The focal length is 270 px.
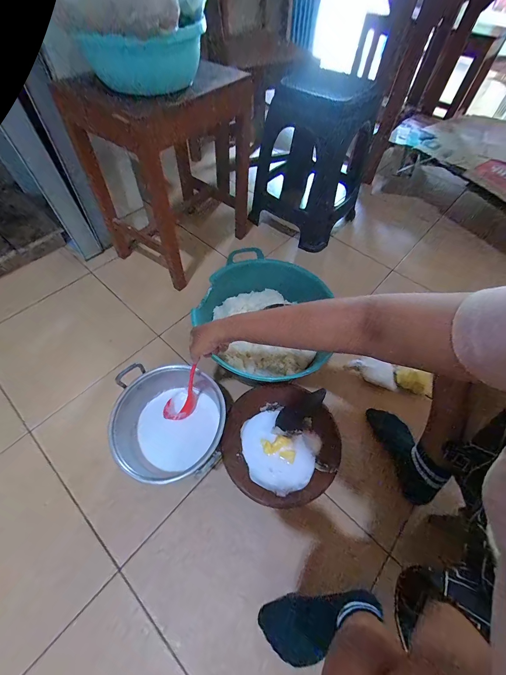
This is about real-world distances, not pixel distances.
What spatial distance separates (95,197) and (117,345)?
18.84 inches

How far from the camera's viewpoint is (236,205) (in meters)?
1.060

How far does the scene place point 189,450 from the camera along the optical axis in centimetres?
62.4

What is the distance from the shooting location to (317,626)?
1.682 ft

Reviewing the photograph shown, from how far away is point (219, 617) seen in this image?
51.9cm

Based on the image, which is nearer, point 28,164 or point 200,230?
point 28,164

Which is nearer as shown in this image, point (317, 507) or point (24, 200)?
point (317, 507)

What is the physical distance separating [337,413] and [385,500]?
0.213 meters

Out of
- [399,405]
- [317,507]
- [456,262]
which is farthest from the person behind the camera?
[456,262]

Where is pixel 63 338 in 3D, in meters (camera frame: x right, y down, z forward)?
(-0.630, 0.004, 0.911)

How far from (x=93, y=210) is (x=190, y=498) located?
35.79 inches

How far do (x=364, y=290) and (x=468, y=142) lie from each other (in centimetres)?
72.4

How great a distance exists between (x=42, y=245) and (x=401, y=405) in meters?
1.295

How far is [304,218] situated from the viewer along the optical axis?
1.081 m

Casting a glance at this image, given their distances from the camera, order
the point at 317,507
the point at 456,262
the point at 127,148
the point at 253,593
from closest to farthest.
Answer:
the point at 253,593 < the point at 317,507 < the point at 127,148 < the point at 456,262

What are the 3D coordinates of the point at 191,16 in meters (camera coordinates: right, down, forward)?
(-0.127, -0.661, 0.562)

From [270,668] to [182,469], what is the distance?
0.370 m

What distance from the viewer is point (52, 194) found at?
82.7cm

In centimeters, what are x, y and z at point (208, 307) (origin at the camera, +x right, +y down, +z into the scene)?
(-12.6, -8.5, 78.2)

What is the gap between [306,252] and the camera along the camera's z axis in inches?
43.69

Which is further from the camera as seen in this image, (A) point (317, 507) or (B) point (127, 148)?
(B) point (127, 148)

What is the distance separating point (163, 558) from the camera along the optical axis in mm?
557

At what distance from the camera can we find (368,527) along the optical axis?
59.3 cm
